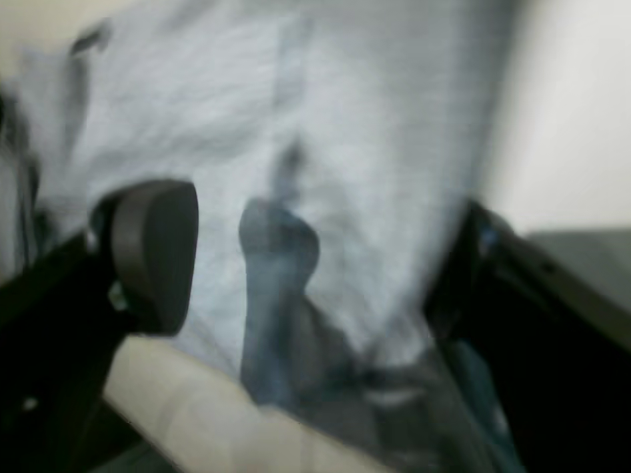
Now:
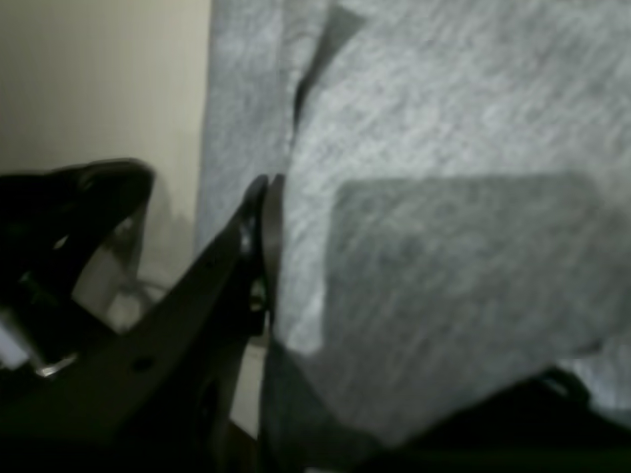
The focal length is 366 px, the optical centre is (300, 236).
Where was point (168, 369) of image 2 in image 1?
on the gripper
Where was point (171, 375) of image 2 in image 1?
on the gripper
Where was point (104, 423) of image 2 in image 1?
on the gripper
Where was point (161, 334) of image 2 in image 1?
on the gripper
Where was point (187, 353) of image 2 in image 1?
on the gripper
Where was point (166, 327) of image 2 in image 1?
on the gripper
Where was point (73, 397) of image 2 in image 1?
on the gripper
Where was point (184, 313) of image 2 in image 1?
on the gripper
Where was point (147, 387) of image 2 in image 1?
on the gripper
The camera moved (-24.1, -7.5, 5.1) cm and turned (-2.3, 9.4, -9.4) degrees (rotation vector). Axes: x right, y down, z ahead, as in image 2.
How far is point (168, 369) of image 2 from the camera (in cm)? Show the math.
Same point in image 1: it moves with the camera, so can't triangulate
Depth by eye ≈ 5.5 cm
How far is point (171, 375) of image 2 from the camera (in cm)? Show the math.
Same point in image 1: it moves with the camera, so can't triangulate
Depth by eye ≈ 5.5 cm
